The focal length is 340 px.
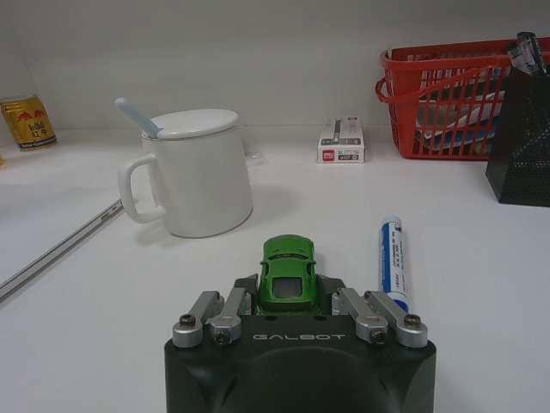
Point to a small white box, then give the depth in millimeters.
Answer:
(342, 143), 423 millimeters

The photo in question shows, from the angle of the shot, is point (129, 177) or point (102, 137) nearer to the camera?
point (129, 177)

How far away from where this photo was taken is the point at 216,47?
57.0 cm

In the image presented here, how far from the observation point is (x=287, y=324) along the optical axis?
0.417 feet

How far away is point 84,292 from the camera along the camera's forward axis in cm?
24.9

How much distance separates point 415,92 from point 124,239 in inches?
13.09

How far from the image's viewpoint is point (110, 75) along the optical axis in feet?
2.140

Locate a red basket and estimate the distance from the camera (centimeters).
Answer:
(456, 100), 35.5 centimeters

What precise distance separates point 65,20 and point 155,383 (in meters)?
0.708

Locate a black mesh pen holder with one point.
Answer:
(521,143)

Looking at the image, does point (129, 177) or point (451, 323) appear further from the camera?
point (129, 177)

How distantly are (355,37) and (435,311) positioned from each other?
441 mm

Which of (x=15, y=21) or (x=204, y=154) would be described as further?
(x=15, y=21)

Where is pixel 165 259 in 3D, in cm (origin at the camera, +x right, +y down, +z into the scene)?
(-8.7, 4.1, 27.6)

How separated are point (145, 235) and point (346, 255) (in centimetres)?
18.3

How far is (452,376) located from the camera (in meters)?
0.167

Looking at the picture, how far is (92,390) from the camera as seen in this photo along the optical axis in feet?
0.586

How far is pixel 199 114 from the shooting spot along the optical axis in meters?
0.308

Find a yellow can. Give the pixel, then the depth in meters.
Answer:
[27,121], 0.580 meters

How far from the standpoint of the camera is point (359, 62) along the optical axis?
520 mm

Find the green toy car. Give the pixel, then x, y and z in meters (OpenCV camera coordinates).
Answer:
(288,273), at (0.009, 0.035, 0.187)

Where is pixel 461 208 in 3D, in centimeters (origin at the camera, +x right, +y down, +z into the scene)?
(17.4, -0.1, 30.5)
